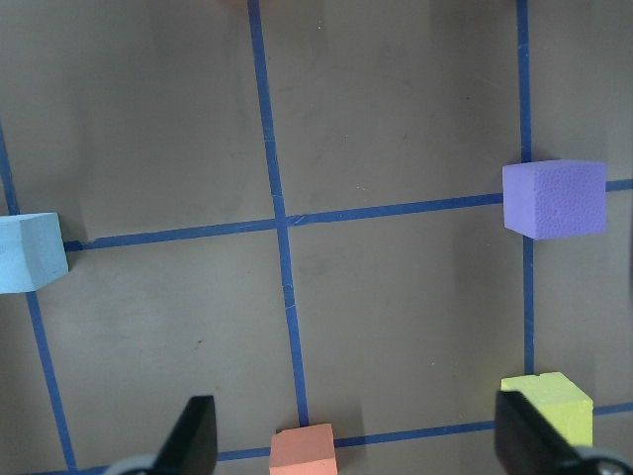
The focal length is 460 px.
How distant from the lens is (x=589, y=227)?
14.93 inches

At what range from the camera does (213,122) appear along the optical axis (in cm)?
41.3

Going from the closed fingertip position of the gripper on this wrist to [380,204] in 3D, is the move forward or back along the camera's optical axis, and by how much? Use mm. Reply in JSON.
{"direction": "forward", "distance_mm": 274}

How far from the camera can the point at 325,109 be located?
415 mm

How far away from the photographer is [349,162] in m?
0.425

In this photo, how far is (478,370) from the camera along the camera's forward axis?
0.469 meters

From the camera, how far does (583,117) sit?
1.397ft

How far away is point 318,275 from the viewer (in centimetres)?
44.4

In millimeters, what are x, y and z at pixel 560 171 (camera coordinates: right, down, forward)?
(194, -51, 372)

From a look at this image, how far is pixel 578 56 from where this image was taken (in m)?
0.415

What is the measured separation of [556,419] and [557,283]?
0.128m

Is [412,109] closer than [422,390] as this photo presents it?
Yes

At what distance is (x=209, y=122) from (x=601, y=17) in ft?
1.205

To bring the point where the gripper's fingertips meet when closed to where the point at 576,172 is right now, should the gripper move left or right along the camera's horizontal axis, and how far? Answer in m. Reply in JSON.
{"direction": "right", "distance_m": 0.196}

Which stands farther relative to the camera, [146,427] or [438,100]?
[146,427]

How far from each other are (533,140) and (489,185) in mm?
58

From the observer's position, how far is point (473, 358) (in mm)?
466

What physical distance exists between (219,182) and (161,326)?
153mm

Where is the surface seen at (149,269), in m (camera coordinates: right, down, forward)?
(-0.165, 0.034, 0.436)

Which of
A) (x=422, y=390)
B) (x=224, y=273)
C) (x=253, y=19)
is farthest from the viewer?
(x=422, y=390)

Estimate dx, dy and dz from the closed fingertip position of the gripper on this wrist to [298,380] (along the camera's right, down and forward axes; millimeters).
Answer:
(-35, 88, 303)

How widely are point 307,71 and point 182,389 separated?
33.1cm

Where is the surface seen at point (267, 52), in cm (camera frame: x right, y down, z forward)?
(-4.9, -16.1, 40.5)

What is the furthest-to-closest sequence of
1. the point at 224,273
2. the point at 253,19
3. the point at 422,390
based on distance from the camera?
the point at 422,390
the point at 224,273
the point at 253,19

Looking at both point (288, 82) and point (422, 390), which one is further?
point (422, 390)

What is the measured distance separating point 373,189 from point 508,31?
185 mm

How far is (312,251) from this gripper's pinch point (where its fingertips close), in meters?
0.284
